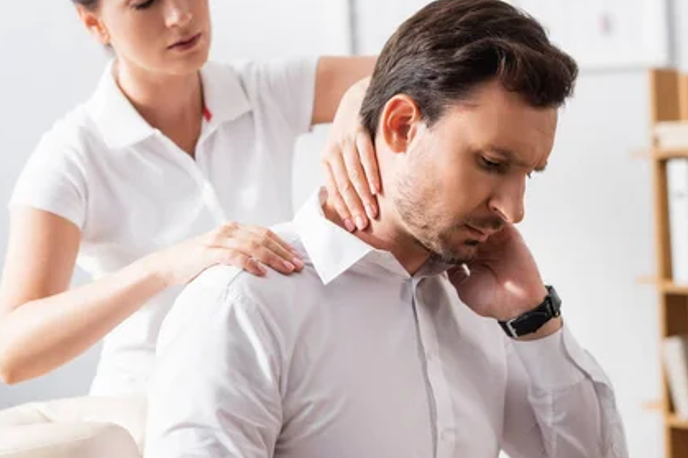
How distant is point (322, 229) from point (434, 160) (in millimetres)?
163

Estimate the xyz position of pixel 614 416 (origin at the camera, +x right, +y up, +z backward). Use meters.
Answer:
(0.36, -0.25, -1.66)

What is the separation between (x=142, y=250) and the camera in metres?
1.99

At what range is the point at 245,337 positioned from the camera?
137 centimetres

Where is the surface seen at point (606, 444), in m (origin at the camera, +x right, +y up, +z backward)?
(0.34, -0.28, -1.64)

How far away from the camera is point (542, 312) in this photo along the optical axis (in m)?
1.55

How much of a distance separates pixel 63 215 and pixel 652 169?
2.11 m

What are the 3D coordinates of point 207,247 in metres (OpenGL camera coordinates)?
(-0.16, -0.02, -1.48)

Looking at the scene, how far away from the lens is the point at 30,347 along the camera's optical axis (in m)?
1.81

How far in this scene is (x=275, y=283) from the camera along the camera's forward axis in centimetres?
142

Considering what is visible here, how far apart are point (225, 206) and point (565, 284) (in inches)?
75.8

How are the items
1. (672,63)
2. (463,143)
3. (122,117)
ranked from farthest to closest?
(672,63), (122,117), (463,143)

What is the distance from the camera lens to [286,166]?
2.14 meters

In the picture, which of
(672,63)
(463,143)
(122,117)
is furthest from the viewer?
(672,63)

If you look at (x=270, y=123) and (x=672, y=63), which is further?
(x=672, y=63)

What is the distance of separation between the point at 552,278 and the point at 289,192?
69.2 inches

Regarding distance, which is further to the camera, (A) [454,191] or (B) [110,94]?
(B) [110,94]

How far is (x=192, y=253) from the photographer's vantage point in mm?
1516

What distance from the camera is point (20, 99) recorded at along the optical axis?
385 centimetres

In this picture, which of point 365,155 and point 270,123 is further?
point 270,123

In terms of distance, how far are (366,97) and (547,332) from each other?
1.21 feet

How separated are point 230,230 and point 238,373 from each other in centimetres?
21

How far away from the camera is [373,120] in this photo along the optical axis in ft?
4.84
